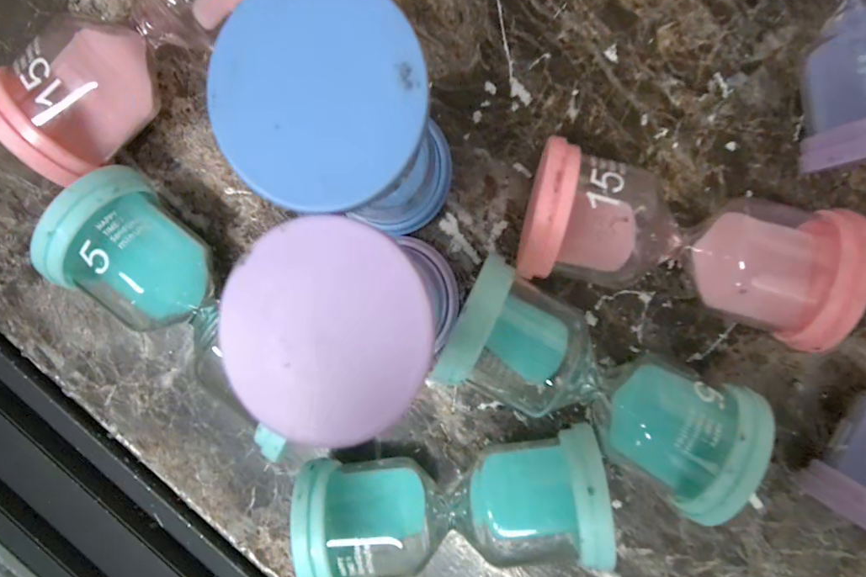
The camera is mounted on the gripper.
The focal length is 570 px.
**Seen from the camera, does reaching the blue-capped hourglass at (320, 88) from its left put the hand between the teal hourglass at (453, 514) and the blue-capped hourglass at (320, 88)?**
No.

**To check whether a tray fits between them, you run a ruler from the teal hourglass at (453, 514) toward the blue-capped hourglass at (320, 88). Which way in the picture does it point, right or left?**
Left.

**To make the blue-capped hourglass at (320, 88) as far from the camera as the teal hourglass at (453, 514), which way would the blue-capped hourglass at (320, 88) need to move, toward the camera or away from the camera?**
Away from the camera.

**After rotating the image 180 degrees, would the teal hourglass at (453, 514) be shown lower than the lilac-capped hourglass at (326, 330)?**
No.

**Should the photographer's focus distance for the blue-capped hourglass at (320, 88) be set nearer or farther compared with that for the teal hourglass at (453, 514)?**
Nearer.

